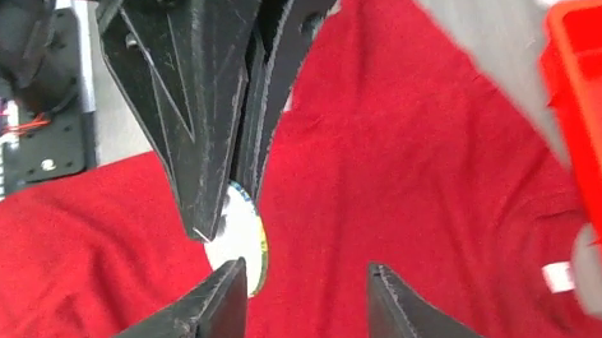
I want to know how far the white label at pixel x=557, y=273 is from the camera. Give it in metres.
around 0.464 m
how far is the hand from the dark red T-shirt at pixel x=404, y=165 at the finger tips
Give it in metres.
around 0.368 m
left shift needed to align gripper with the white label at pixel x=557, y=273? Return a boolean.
false
